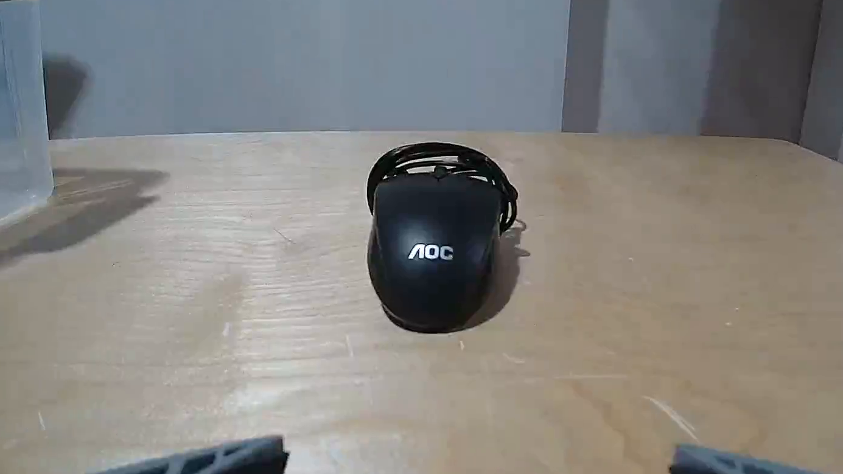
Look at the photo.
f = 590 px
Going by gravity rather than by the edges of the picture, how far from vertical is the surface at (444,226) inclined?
70°
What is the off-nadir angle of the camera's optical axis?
69°
